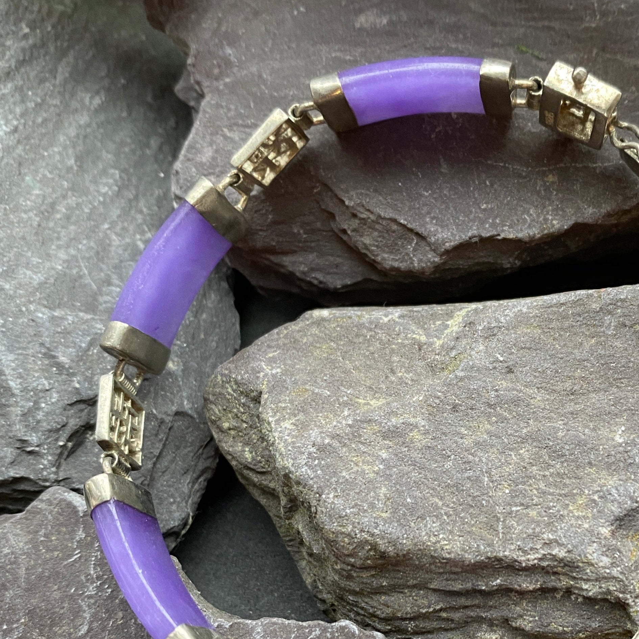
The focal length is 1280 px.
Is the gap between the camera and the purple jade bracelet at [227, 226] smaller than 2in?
no
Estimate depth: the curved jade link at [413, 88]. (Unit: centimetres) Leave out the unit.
11.2
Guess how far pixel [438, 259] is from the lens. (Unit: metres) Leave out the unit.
0.117
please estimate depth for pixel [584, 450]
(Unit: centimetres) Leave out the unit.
10.5
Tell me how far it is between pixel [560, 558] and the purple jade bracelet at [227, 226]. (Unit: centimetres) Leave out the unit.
4.2
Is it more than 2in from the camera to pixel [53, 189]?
yes
